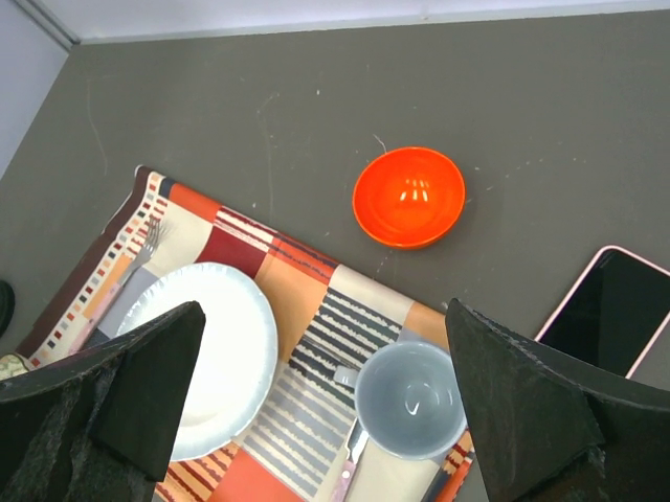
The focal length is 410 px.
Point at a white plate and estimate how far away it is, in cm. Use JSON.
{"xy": [236, 365], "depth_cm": 44.6}
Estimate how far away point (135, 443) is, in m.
0.098
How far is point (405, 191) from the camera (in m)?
0.443
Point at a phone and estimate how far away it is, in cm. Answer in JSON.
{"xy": [610, 318], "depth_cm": 36.5}
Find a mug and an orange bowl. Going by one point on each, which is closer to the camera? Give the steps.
Mug: at (410, 412), depth ≈ 36.7 cm
Orange bowl: at (408, 201), depth ≈ 44.1 cm
Comparison: 36.7 < 44.1
Closer: mug
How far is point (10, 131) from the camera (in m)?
0.761
